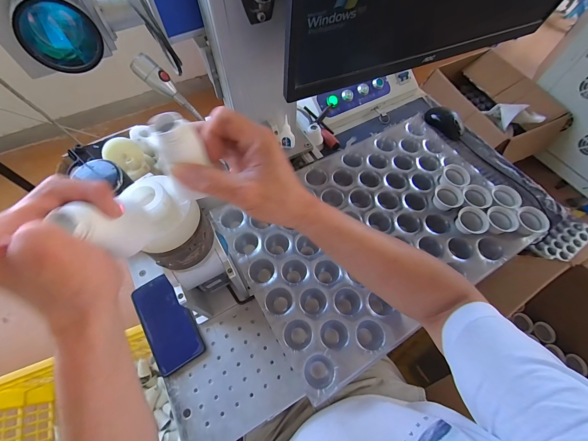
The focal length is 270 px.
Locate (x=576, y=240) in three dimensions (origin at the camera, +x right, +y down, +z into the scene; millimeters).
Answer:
(1610, 112, 1521)

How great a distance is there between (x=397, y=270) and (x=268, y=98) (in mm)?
376

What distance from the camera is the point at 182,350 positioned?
454 millimetres

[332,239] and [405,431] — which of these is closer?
[332,239]

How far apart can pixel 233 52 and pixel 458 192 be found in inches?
19.06

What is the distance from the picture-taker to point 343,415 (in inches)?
16.14

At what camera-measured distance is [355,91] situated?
701 mm

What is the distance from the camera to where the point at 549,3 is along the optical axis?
1.539 feet

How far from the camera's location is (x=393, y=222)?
0.522 m

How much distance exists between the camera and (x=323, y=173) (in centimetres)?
56.9

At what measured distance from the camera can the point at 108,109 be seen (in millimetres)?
1880

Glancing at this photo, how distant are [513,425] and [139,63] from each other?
1.888 ft

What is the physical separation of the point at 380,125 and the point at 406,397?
0.633 metres

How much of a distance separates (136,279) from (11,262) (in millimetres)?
400

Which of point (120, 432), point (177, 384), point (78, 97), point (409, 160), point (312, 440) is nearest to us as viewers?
point (120, 432)

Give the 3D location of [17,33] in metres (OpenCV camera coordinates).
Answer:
(-0.329, -0.223, 0.318)

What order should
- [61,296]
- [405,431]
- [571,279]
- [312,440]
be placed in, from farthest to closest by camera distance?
1. [571,279]
2. [312,440]
3. [405,431]
4. [61,296]

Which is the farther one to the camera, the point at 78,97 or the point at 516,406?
the point at 78,97

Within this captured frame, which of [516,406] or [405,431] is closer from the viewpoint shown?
[516,406]

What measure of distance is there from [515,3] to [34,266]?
825 mm

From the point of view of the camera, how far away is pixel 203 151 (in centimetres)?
22.5

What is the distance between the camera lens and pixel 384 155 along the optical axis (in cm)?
60.8

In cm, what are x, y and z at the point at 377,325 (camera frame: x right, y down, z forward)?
(13.6, 17.1, 43.6)
